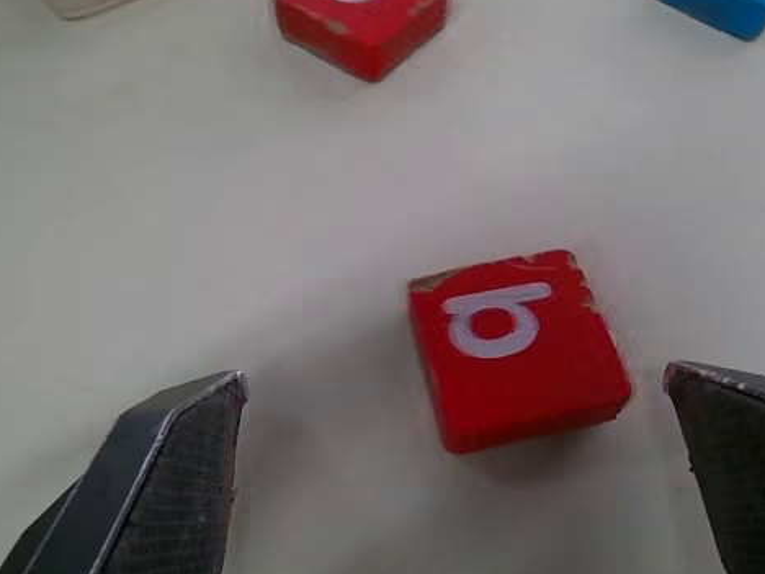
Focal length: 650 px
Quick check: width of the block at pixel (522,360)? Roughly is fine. Around 3 cm
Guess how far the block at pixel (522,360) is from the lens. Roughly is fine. Around 10 cm
